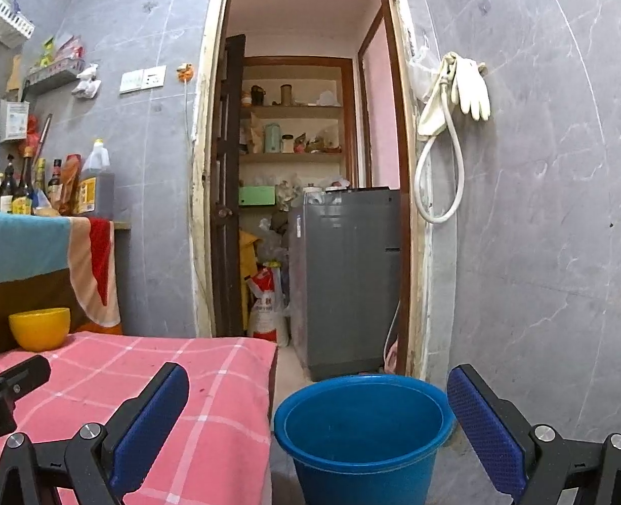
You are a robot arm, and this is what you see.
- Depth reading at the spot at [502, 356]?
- roughly 25.9 inches
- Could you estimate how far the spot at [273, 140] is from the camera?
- roughly 80.5 inches
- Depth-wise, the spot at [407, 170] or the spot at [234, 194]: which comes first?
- the spot at [407, 170]
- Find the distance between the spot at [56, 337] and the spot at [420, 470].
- roughly 23.1 inches
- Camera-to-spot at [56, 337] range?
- roughly 14.9 inches
